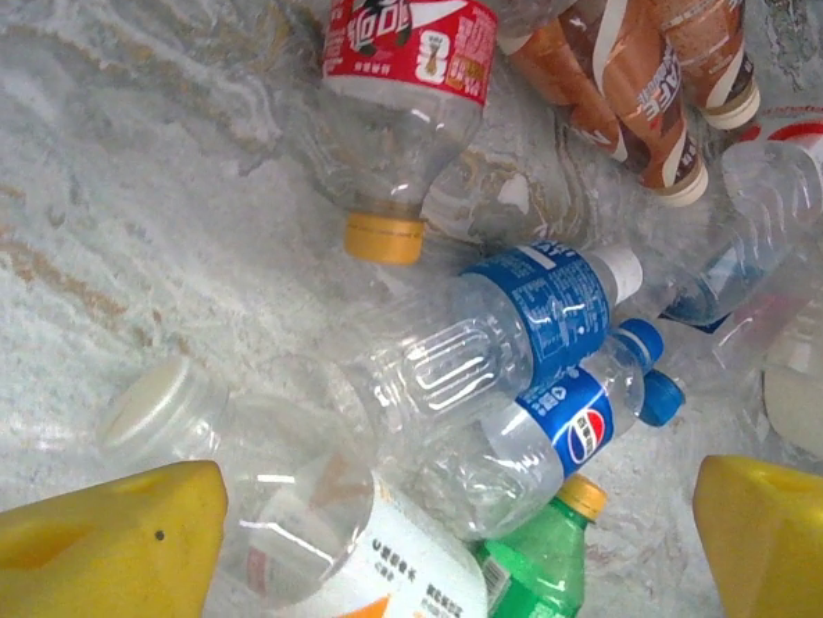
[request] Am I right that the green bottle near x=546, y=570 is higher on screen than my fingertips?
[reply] No.
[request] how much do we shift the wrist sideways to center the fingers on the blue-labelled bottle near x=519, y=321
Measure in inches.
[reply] My estimate is 1.0in to the right.
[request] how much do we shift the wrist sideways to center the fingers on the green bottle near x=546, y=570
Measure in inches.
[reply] My estimate is 1.9in to the right.
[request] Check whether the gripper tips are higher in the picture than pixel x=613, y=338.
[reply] No.
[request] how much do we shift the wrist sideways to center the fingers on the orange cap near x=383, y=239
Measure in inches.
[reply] My estimate is 1.1in to the left.
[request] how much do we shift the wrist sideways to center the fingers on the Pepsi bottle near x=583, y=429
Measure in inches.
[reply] My estimate is 2.4in to the right.
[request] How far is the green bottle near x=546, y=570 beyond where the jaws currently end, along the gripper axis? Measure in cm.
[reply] It's 12.7cm.
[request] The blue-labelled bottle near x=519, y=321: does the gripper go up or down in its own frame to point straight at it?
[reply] Move down.
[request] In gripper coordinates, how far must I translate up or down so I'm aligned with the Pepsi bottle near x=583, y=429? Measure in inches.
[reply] Move 4.1in down.
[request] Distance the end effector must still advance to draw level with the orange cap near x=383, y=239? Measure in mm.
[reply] Estimated 120mm.
